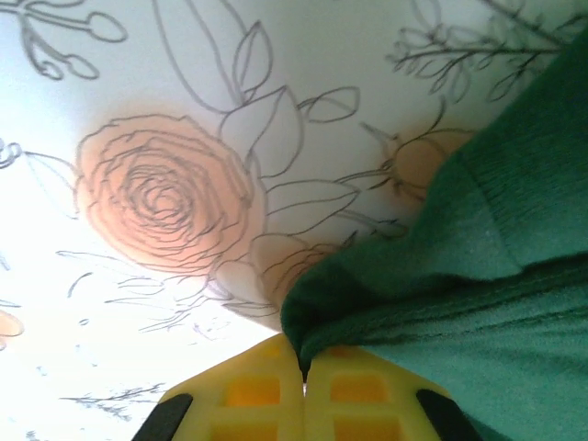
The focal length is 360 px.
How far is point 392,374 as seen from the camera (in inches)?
2.74

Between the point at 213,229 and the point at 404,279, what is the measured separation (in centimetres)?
4.5

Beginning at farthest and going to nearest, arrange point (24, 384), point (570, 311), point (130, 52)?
point (24, 384) > point (570, 311) > point (130, 52)

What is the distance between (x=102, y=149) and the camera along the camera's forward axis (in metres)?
0.070

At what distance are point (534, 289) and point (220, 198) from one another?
2.89 inches

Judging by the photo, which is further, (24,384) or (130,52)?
(24,384)

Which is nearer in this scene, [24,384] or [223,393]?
[223,393]

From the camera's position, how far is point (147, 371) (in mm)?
108

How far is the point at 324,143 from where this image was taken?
0.069 m

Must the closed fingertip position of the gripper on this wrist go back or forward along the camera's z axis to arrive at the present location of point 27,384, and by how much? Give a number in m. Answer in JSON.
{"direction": "forward", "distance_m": 0.019}

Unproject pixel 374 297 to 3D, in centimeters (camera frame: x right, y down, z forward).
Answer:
(1.8, 1.8, 8.5)

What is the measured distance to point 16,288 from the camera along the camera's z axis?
0.091 metres

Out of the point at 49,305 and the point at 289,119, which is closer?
the point at 289,119

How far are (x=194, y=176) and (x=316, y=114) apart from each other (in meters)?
0.028

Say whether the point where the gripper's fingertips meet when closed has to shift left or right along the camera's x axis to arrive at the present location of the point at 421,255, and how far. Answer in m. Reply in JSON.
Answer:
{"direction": "right", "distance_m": 0.026}

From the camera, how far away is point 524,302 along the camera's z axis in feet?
0.268

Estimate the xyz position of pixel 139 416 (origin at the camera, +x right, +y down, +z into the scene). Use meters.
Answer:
(-0.054, 0.067, 0.121)

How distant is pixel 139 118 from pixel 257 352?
55 mm

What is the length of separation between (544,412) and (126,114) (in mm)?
144

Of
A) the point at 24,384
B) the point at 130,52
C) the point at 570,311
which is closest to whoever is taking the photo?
the point at 130,52

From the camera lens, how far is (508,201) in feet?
0.236

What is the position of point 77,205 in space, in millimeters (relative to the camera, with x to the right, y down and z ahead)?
(-48, -3, 77)

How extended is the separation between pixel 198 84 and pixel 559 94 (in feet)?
0.210

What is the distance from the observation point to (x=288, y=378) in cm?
6.9

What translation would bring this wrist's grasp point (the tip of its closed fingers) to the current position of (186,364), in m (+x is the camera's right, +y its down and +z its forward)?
(-0.035, 0.008, 0.012)

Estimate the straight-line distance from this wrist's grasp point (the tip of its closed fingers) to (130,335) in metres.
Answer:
0.049

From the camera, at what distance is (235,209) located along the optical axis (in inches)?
3.04
